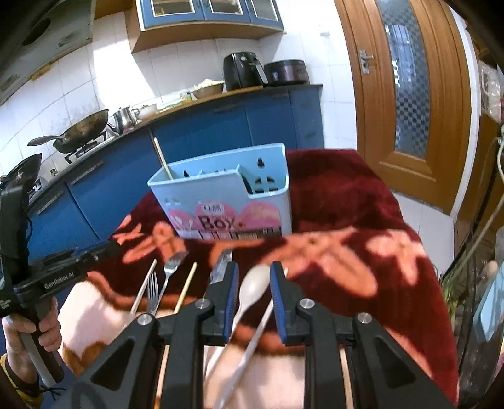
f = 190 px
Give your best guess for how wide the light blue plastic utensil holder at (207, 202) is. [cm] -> The real width of the light blue plastic utensil holder at (207, 202) is roughly 12.4 cm.
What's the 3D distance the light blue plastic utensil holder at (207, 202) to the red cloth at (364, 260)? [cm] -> Between the light blue plastic utensil holder at (207, 202) and the red cloth at (364, 260), the distance is 20.2 cm.
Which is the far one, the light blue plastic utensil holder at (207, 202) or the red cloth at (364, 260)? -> Between the light blue plastic utensil holder at (207, 202) and the red cloth at (364, 260), the object deeper in the scene is the light blue plastic utensil holder.
